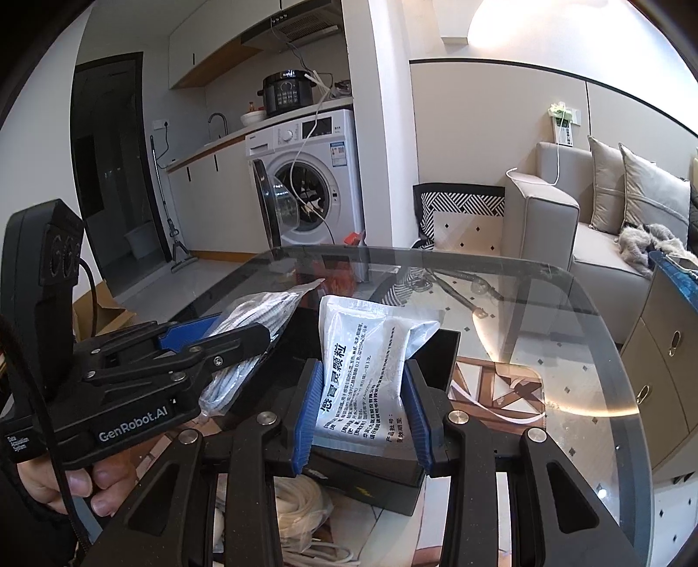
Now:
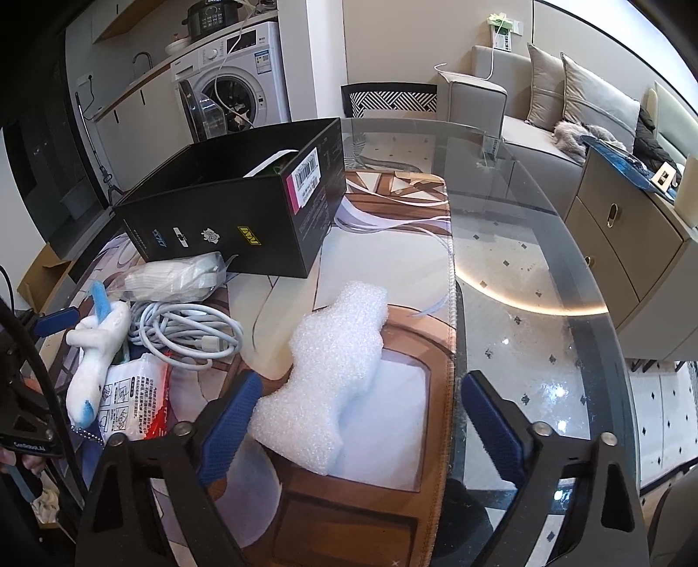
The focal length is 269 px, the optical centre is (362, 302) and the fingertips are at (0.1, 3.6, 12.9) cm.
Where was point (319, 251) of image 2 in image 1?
[423, 486]
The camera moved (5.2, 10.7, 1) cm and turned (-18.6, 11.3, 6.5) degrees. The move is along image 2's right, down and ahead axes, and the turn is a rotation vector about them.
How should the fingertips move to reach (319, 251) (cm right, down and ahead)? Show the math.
In image 1: (423, 486)
Lens distortion: too large to triangulate
Depth ≈ 18.8 cm
Right of the camera = (x − centre x) × depth ÷ focal length = (319 − 362) × 18.8 ÷ 269 = -3.0 cm
Down from the camera = (y − centre y) × depth ÷ focal length = (251 − 302) × 18.8 ÷ 269 = -3.6 cm
Offset = (right, down, depth) − fingertips = (-3.0, -3.6, 18.8) − (0.1, 3.6, 12.9) = (-3.1, -7.2, 5.9) cm
Between the fingers? no
